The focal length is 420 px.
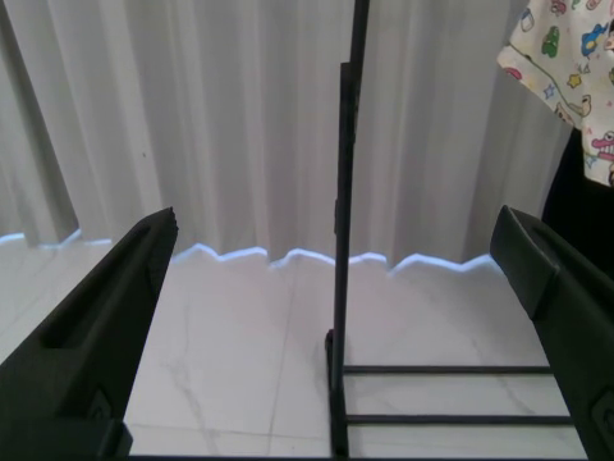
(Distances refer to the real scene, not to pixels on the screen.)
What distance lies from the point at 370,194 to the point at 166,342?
77.7 centimetres

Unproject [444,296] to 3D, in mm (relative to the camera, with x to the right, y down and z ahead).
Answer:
(432, 207, 1307)

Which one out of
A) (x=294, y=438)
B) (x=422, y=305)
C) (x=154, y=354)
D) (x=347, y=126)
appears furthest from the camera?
(x=422, y=305)

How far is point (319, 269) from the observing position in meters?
1.409

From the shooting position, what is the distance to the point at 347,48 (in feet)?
3.867

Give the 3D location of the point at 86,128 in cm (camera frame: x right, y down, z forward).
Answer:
(-68.5, -31.7, 127.8)

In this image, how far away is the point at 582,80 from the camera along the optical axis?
25.66 inches

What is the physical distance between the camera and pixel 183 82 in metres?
1.243

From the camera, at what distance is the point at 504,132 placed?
1.285 m

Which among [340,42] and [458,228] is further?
[458,228]

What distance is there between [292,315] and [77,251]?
83.1 centimetres

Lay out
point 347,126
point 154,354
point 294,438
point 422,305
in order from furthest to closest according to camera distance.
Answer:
point 422,305
point 154,354
point 294,438
point 347,126

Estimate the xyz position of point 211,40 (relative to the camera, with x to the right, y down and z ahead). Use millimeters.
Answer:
(-269, -538, 1169)

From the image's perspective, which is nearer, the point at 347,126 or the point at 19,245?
the point at 347,126

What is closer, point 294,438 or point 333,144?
point 294,438

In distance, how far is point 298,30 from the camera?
1.172 m

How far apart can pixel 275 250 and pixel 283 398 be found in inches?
23.27

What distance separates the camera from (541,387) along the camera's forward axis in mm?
1014

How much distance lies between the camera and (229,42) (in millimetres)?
1176

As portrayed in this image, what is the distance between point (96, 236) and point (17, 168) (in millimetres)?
335

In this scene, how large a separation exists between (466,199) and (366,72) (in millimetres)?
523

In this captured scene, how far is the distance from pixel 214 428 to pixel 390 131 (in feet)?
3.129

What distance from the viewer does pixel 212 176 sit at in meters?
1.355
